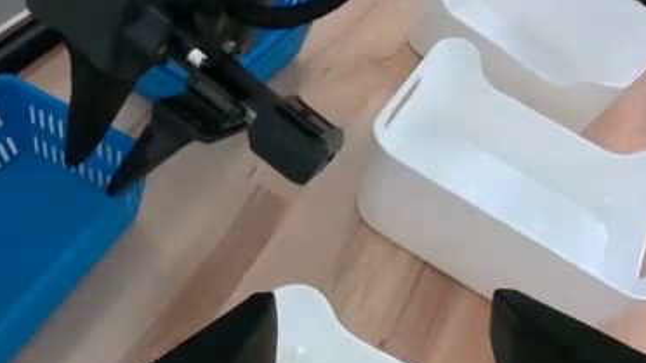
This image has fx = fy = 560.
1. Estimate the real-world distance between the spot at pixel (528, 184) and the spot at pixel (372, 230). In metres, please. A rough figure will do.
approximately 0.14 m
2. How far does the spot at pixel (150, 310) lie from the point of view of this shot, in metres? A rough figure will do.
approximately 0.33 m
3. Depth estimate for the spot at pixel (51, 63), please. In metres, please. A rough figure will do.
approximately 0.43 m
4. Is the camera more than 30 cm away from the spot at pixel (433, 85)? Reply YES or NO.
YES
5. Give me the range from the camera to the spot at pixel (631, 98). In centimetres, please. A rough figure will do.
approximately 55 cm
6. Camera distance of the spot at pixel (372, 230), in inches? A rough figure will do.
approximately 16 in
